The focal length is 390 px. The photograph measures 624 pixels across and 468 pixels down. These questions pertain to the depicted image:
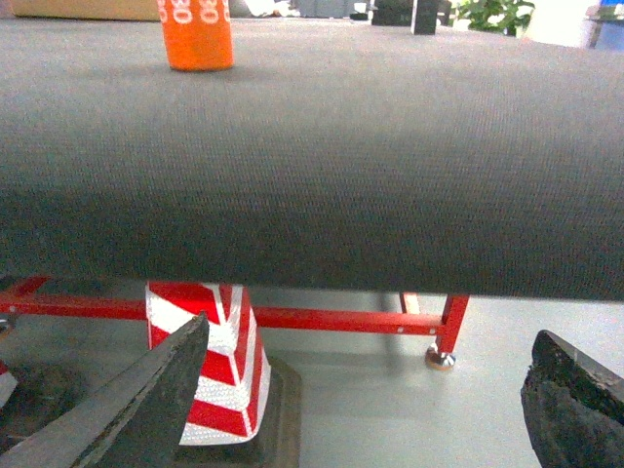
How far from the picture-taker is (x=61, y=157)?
0.17 m

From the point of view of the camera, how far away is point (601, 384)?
0.08 metres

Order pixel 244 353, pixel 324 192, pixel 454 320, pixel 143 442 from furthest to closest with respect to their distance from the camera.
pixel 454 320 → pixel 244 353 → pixel 324 192 → pixel 143 442

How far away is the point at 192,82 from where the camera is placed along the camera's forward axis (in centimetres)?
24.1

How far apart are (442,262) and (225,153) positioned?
103mm

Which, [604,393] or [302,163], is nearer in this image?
[604,393]

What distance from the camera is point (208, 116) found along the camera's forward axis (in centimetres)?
18.7

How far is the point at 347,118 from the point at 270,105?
0.136 ft

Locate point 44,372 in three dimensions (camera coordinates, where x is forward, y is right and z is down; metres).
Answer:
(0.896, -0.634, 0.304)

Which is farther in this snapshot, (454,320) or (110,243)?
(454,320)

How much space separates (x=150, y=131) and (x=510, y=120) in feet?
0.56

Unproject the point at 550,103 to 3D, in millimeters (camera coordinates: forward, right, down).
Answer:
(215, 129, -77)

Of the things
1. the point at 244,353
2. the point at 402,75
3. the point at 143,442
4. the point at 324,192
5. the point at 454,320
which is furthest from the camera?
the point at 454,320

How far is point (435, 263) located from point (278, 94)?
12.8 cm

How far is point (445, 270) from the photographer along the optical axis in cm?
16.7

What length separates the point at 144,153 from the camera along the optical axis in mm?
167

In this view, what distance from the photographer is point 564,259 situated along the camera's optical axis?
0.528ft

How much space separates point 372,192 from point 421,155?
0.097 feet

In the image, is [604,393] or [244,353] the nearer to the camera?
[604,393]

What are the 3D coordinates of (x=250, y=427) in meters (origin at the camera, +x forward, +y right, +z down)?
(0.723, -0.128, 0.346)

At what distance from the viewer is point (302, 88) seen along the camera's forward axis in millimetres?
231

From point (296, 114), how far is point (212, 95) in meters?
0.06

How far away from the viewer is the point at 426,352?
40.37 inches
